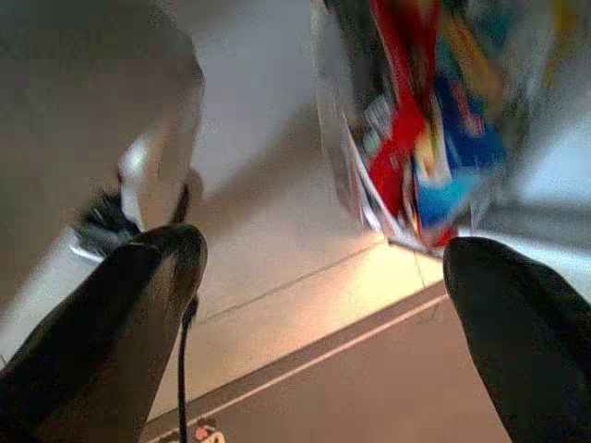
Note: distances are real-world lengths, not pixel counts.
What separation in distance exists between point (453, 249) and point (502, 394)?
35mm

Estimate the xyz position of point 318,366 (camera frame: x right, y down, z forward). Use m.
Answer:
(0.042, 0.280, 0.699)

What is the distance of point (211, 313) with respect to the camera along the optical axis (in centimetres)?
63.6

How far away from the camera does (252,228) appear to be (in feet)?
2.079

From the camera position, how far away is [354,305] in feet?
2.291

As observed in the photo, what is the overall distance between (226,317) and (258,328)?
6.0cm

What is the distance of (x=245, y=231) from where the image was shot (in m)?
0.632

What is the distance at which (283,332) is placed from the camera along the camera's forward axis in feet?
2.214

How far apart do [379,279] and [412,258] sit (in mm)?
73

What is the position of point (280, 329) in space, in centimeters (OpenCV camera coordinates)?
(-2.8, 20.1, 67.2)

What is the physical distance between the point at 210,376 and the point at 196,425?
8.6 centimetres

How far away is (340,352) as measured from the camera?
0.707m

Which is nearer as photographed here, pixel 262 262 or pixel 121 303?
pixel 121 303

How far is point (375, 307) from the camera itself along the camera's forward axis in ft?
2.327

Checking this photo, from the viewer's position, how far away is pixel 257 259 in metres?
0.644

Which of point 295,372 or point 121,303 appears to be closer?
point 121,303

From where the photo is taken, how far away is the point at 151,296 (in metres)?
0.069

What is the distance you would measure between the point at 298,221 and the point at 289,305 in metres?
0.152

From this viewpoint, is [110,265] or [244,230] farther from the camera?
[244,230]

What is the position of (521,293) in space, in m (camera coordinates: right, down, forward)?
(0.042, 0.014, 0.070)

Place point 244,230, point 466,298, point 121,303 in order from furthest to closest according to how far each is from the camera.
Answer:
point 244,230 > point 466,298 > point 121,303

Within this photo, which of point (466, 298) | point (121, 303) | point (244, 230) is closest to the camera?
point (121, 303)

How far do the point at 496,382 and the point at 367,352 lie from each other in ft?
2.245
